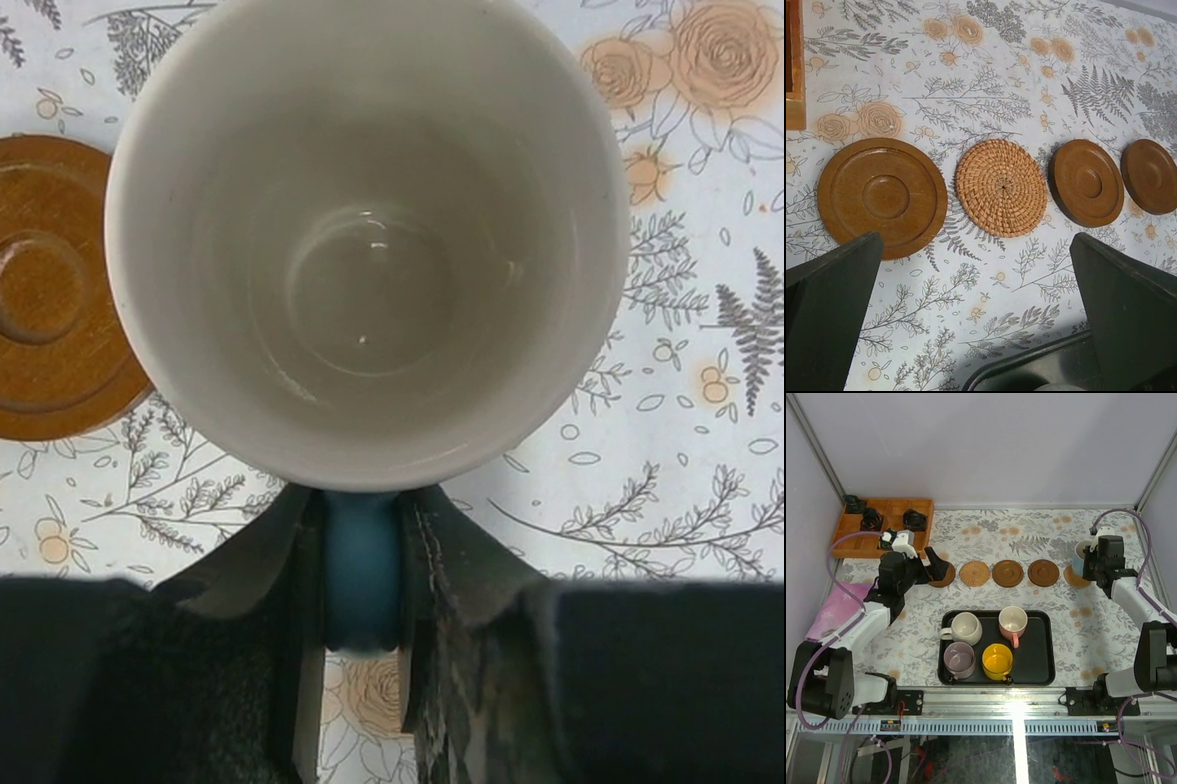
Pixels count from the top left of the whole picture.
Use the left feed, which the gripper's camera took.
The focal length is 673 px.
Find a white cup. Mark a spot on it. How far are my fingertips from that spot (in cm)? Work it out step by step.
Where the fingertips would meet: at (364, 464), depth ≈ 14.9 cm
White cup: at (365, 219), depth ≈ 15.4 cm
Ahead = object depth - fingertip depth = 15.4 - 14.9 = 0.5 cm
Right of the fingertips ≈ 0.0 cm
Down from the fingertips ≈ -5.5 cm
Total distance = √(ahead² + right² + down²) = √(0.5² + 0.0² + (-5.5)²) = 5.5 cm
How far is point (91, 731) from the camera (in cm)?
3.0
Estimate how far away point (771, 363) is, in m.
0.247
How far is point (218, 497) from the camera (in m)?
0.248
